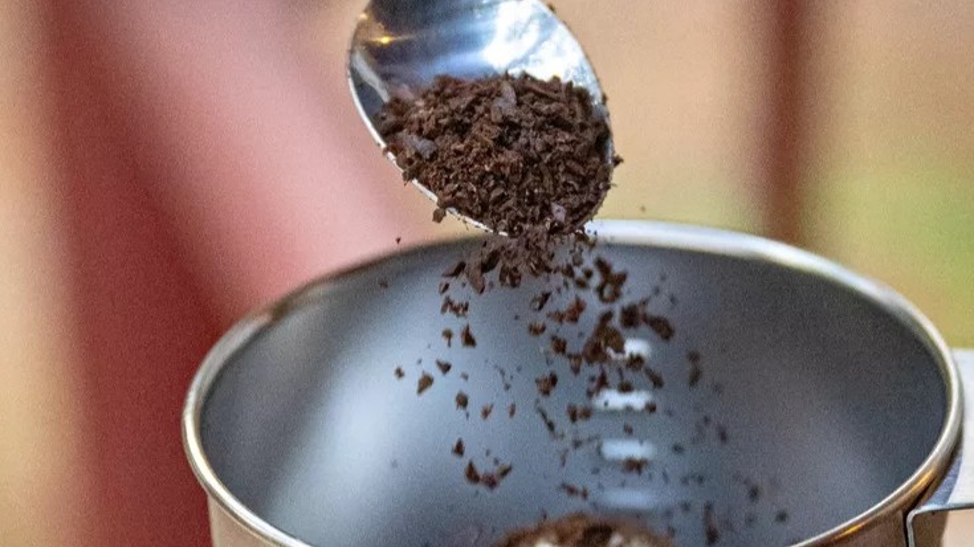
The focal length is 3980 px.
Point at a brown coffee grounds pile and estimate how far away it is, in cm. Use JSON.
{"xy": [505, 159], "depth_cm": 57.9}
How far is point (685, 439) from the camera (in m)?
0.647
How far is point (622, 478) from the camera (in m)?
0.652
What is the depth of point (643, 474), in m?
0.651
